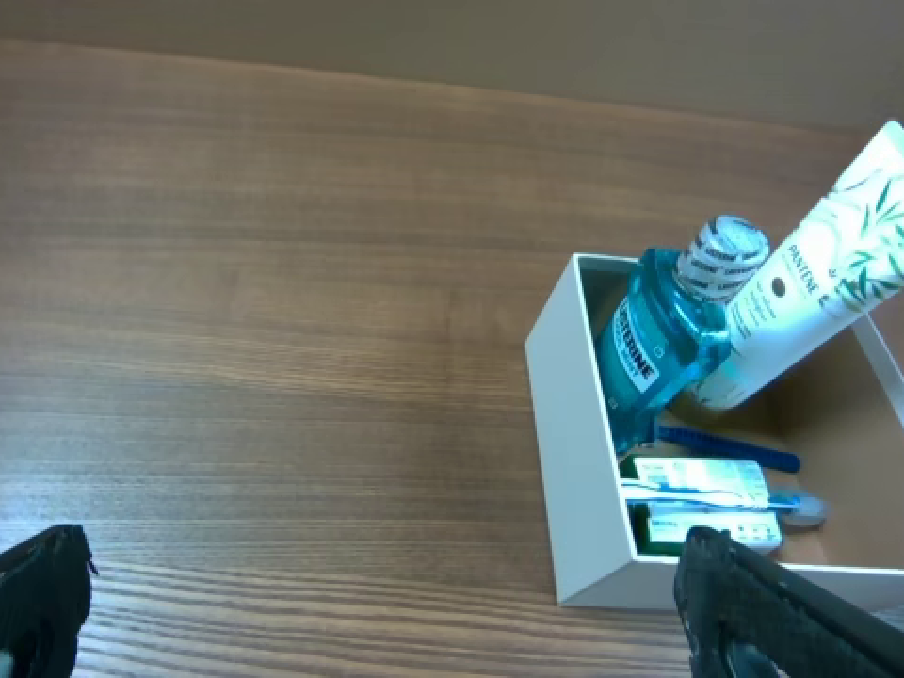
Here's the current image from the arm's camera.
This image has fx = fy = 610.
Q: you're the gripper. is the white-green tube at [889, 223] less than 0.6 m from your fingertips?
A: Yes
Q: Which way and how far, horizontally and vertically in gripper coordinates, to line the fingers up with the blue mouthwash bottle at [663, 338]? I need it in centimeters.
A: right: 15 / down: 7
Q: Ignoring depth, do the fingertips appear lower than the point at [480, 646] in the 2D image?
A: No
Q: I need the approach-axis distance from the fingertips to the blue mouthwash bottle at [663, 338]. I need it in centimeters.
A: 22
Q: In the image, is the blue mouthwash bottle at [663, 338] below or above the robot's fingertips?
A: Above
